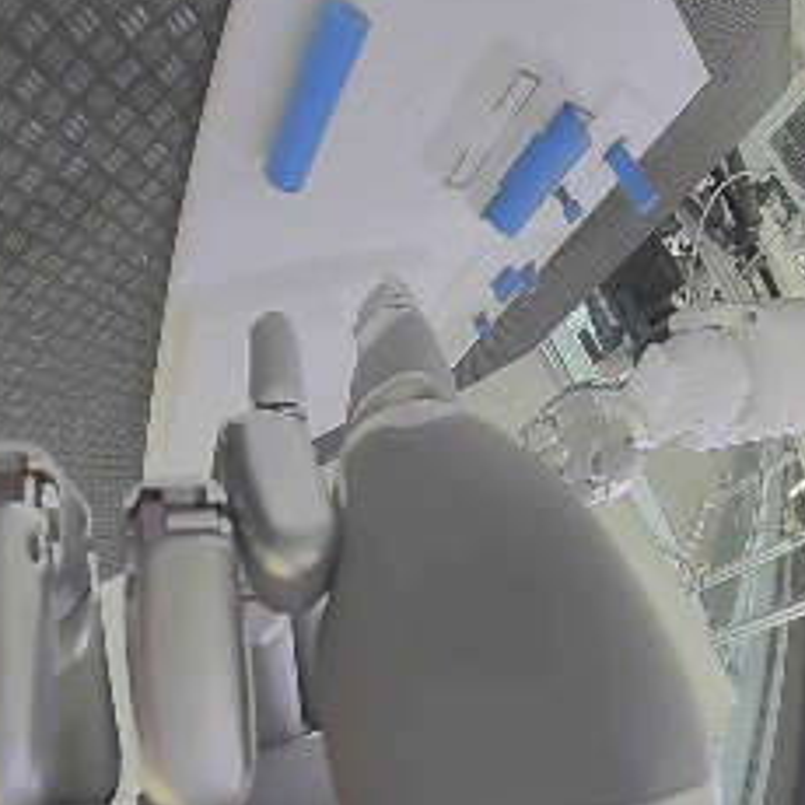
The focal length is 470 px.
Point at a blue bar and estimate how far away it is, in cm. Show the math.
Pixel: (316, 92)
Edge pixels: (281, 190), (348, 2)
Apparent span = √((348 - 281)² + (190 - 2)²) = 200 px
Physical span ≈ 4.8 cm
Depth = focal length · physical span / apparent span = 470 · 4.8 / 200 = 11.3 cm
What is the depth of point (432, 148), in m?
0.191
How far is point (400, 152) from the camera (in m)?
0.183
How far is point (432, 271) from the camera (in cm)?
28.9
